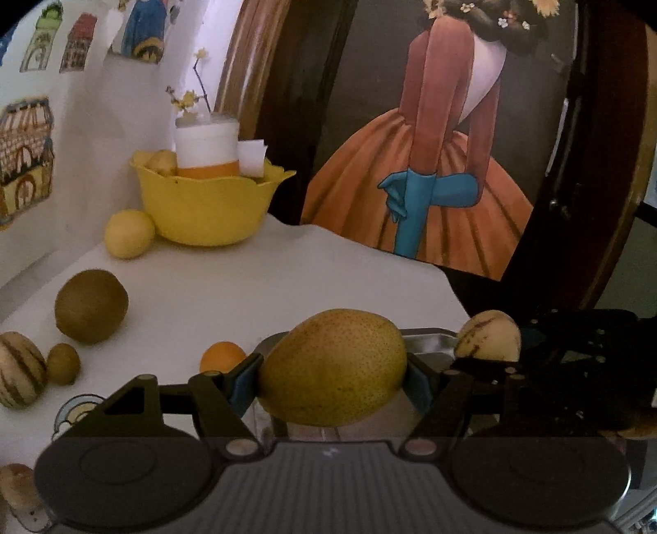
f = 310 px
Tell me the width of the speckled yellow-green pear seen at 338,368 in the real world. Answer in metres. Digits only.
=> 0.06
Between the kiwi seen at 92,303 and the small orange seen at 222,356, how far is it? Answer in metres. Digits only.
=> 0.11
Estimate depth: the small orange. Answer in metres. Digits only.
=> 0.18
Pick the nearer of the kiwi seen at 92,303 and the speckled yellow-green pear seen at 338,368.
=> speckled yellow-green pear
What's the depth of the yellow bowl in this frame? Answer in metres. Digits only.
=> 0.31
